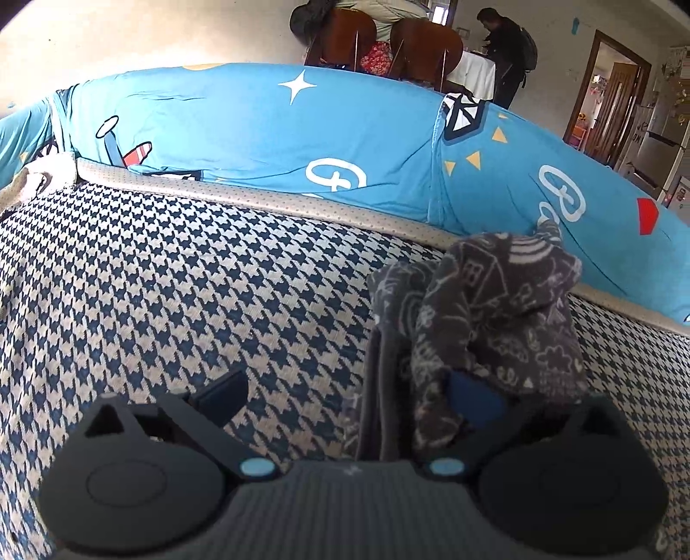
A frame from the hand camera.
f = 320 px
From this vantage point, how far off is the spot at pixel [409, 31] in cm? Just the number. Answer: 110.5
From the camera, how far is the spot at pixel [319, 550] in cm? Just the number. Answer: 3.8
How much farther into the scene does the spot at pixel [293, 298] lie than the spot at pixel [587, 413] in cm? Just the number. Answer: 20.8
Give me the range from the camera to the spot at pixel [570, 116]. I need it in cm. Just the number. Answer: 272.6
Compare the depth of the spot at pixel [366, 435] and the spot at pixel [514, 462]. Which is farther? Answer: spot at pixel [366, 435]
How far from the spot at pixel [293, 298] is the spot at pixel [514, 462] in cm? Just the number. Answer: 23.9
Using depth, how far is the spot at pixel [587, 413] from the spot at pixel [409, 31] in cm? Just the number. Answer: 166.3
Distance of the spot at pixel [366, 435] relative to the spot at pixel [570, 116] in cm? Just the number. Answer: 428.2
